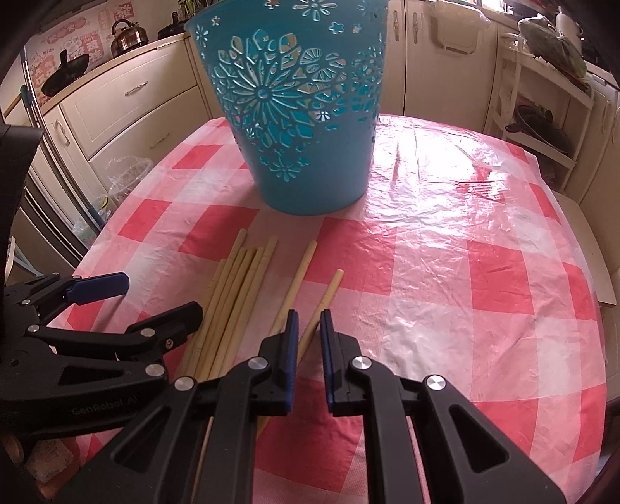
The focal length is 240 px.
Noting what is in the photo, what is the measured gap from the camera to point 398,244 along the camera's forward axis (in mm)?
155

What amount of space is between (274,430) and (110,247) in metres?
0.239

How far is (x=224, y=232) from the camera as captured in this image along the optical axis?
7.14 inches

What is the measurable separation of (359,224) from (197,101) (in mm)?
1440

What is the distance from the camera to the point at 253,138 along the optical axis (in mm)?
131

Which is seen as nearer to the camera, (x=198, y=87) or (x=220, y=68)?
(x=220, y=68)

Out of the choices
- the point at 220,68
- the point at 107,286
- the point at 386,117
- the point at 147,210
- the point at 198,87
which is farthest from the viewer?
the point at 198,87

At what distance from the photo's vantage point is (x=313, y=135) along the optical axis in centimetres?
12.4

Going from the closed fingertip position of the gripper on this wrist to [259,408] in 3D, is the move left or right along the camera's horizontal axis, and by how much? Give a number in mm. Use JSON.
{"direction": "left", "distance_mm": 17}

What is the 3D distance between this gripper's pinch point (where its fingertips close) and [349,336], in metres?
0.035

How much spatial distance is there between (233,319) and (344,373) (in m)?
0.084

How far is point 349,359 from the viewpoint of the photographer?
8.3 cm

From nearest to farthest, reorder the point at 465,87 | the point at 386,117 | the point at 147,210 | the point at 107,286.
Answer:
the point at 107,286 < the point at 147,210 < the point at 386,117 < the point at 465,87

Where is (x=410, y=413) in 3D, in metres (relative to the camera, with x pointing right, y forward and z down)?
(0.034, 0.064, 0.052)

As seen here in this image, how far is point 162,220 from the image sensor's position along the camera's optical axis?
20.3 cm

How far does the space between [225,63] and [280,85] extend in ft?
0.112

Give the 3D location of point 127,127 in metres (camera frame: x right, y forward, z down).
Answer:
(-0.858, 0.735, -0.622)

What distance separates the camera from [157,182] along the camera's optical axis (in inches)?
9.65

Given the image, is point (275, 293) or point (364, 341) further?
point (275, 293)

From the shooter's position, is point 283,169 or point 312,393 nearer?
point 312,393

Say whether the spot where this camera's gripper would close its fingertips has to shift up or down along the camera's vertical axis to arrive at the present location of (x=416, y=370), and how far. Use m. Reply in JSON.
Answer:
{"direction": "down", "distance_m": 0.021}

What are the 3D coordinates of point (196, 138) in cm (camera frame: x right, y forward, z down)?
(-17.3, 29.9, -18.5)

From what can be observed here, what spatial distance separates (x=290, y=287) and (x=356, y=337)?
0.165ft

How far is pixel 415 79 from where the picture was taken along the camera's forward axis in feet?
2.237

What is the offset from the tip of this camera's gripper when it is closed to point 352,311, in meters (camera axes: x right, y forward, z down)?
(0.023, 0.003, -0.007)

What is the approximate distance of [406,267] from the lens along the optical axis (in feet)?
0.473

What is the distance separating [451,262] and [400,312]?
0.054m
